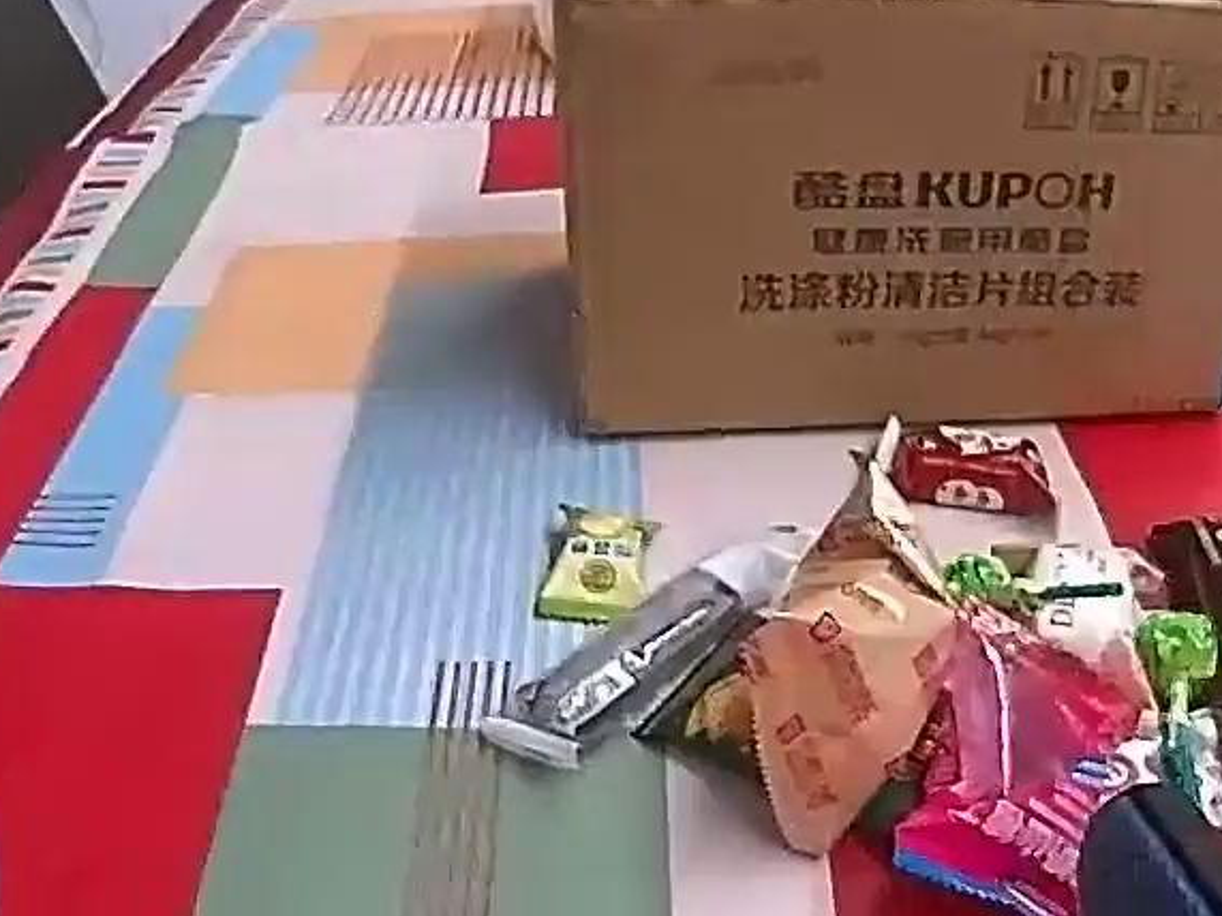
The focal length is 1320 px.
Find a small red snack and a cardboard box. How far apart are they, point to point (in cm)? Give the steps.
Small red snack: pixel (949, 465), depth ≈ 38.2 cm
Cardboard box: pixel (936, 157), depth ≈ 36.8 cm
Gap in the image plane ≈ 9.1 cm
Depth gap = 38.2 − 36.8 = 1.4 cm
Straight-line distance = √(gap in the image plane² + depth gap²) = √(9.1² + 1.4²) = 9.2 cm
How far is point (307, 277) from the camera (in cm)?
54.9
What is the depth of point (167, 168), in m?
0.656
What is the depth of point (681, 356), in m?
0.410
